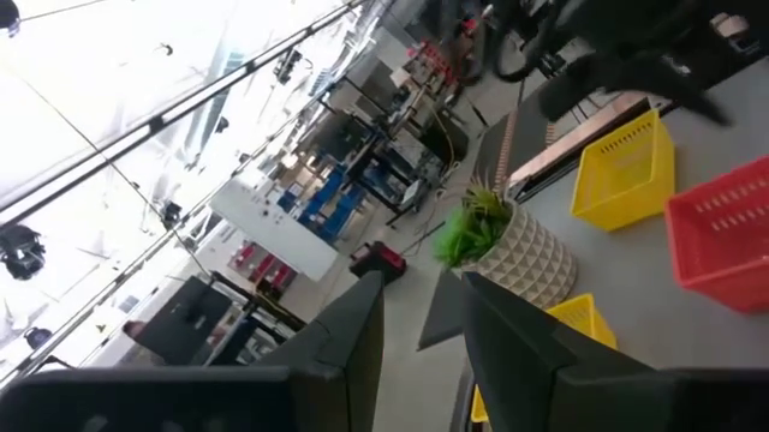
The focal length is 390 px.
Prompt: The woven white pot at 505,246, left of the hand or right of it?
Response: right

